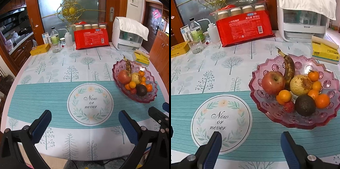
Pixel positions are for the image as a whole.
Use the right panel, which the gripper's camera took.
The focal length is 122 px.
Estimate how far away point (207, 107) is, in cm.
39.8
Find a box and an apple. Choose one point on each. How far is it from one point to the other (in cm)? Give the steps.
Box: pixel (325, 52), depth ≈ 42.1 cm
Apple: pixel (273, 82), depth ≈ 31.3 cm
Gap across the image ≈ 30.7 cm
Depth gap = 42.1 - 31.3 = 10.8 cm
Straight-line distance = √(gap across the image² + depth gap²) = √(30.7² + 10.8²) = 32.5 cm
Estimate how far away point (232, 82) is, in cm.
44.9
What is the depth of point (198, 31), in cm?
62.3
